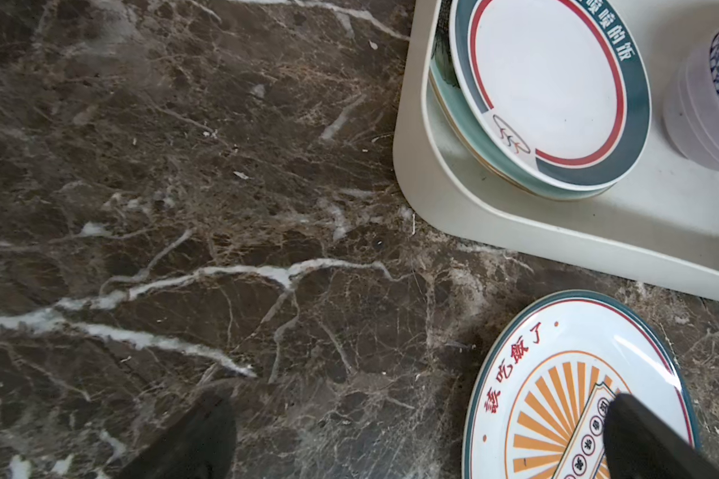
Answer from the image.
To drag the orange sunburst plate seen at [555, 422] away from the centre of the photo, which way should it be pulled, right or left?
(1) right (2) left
(1)
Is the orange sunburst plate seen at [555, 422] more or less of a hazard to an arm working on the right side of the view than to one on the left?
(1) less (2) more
(2)
